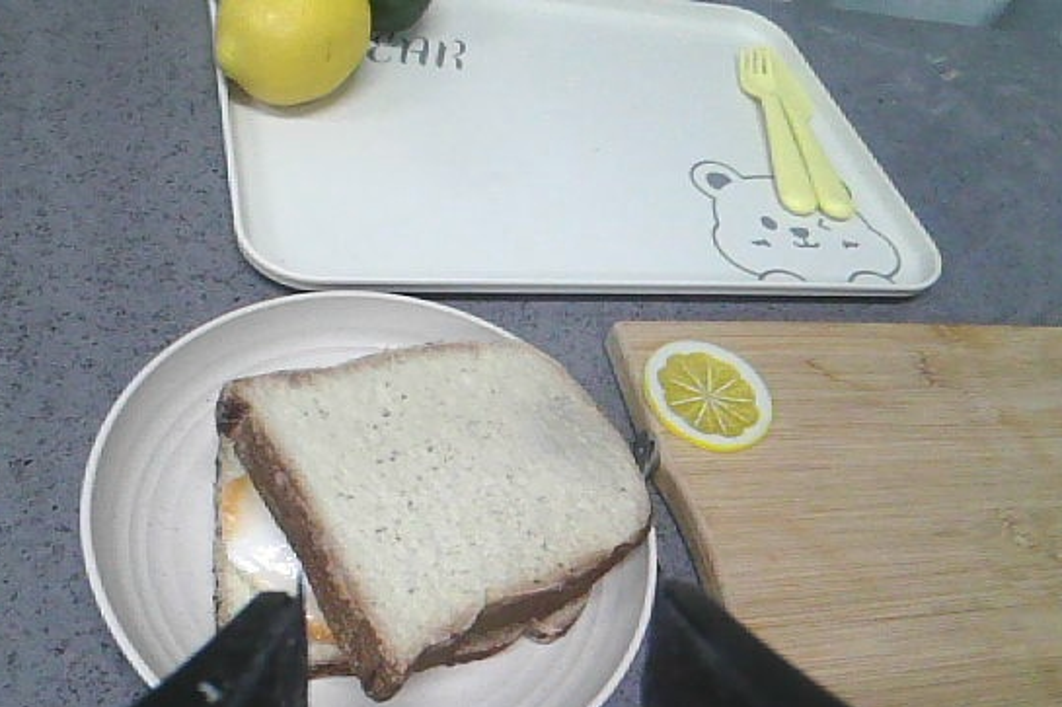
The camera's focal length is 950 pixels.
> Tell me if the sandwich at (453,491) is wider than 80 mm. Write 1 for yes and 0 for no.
1
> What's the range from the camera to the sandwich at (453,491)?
about 314 mm
